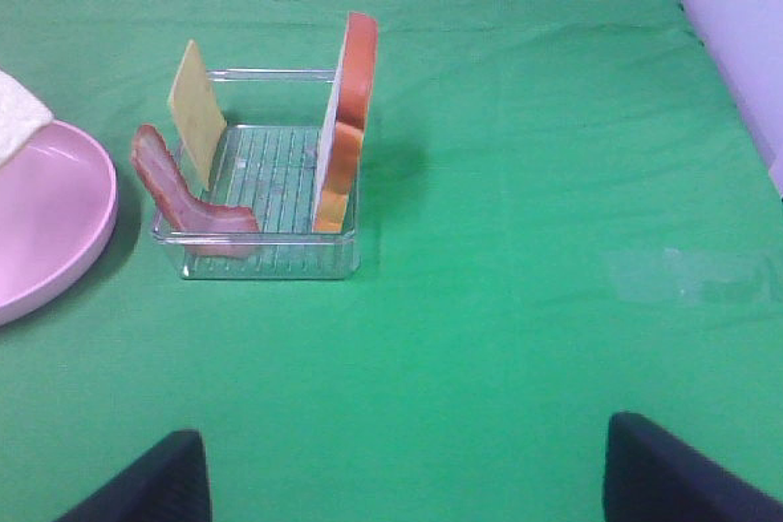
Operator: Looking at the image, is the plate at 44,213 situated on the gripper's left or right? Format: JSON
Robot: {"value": "left"}
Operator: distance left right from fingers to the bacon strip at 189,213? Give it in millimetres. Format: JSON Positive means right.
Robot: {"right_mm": -138}
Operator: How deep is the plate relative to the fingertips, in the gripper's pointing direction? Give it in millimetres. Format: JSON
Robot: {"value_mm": 365}
